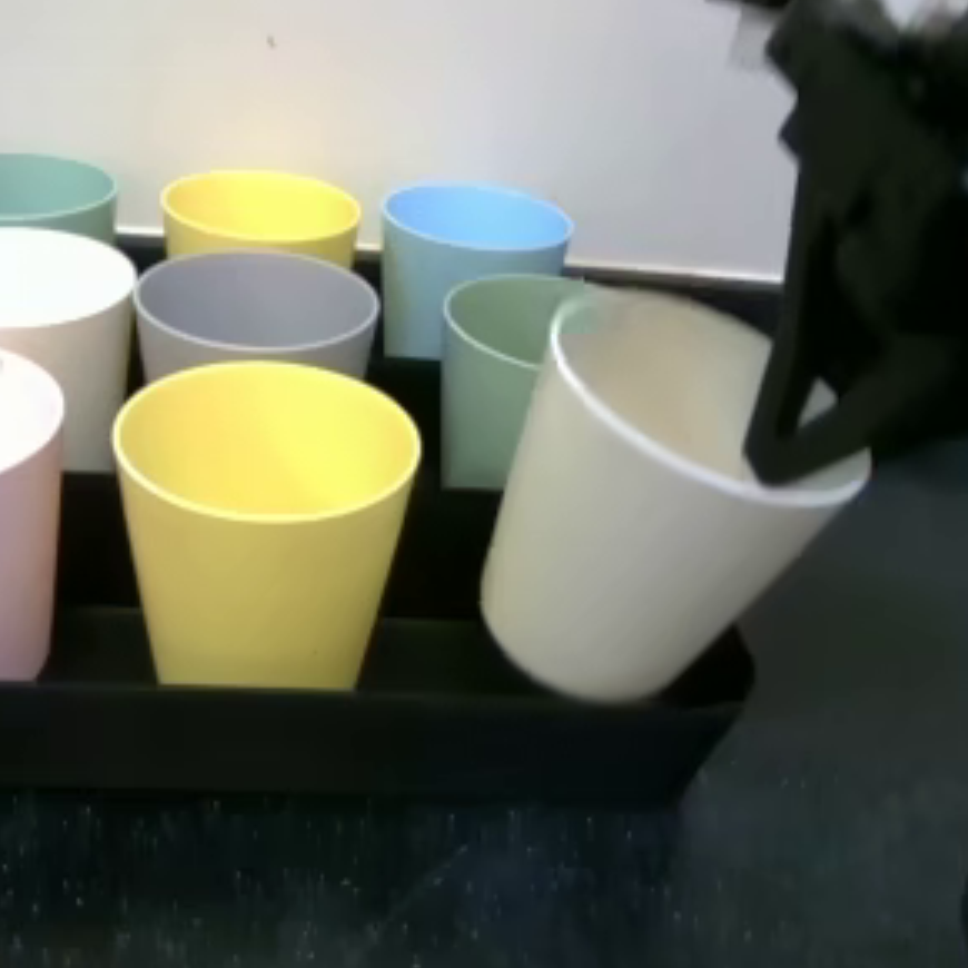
Prompt: To place the yellow cup located at x=265, y=445 at the black tray located at x=448, y=729, which direction across the image would it travel, left or right?
1. right 2. left
Response: 1. right

Prompt: Tell me whether the white cup located at x=642, y=542 is left or right of the yellow cup located at x=265, y=445 in the image.
1. left 2. right
Response: 2. right

Prompt: Which is it in the photo: is the black tray located at x=448, y=729 up or down from the white cup located at x=642, y=542?
1. down 2. up
Response: 1. down

